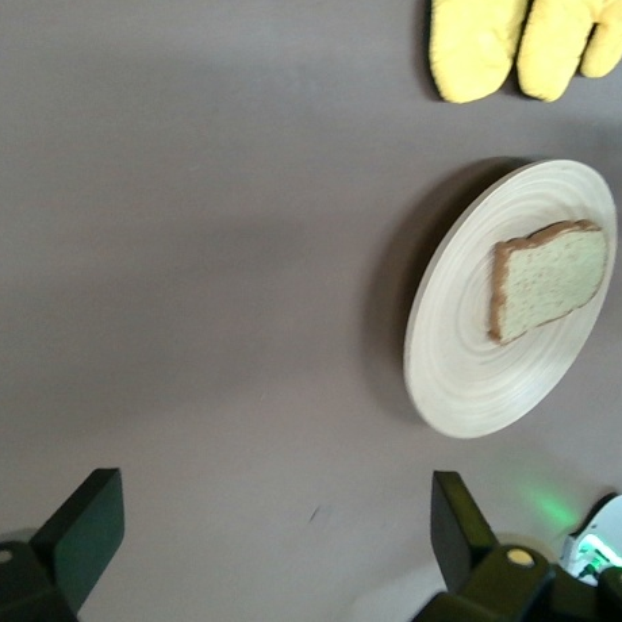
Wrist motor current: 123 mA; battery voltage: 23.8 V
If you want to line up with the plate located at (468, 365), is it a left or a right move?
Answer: right
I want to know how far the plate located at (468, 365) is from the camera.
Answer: 55.3 centimetres
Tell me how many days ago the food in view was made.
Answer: I can't tell from a photo how long ago the bread was made.
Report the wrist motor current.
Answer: The wrist motor current is 123 mA.
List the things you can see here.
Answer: I can see a plate, a slice of bread, a yellow glove-like item, two dark gripper fingers, and a white object with a green light.
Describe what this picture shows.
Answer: A slice of bread sits on a pale round plate on a grey surface, with part of a yellow glove-like item at the top, dark gripper fingers at the bottom, and a white object with a green glow at the lower right.
